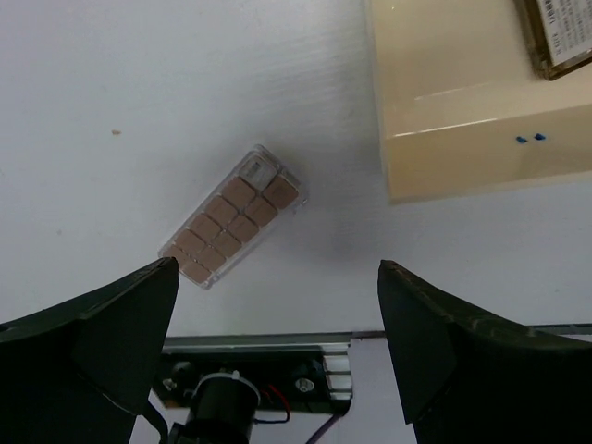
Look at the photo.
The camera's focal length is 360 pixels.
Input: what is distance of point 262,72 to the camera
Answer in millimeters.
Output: 216 mm
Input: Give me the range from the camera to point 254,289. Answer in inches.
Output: 12.3 in
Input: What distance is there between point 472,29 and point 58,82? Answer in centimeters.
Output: 25.2 cm
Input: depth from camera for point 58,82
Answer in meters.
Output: 0.237 m
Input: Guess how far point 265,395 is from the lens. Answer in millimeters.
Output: 379 mm
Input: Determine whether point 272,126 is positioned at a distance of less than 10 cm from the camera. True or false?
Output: false
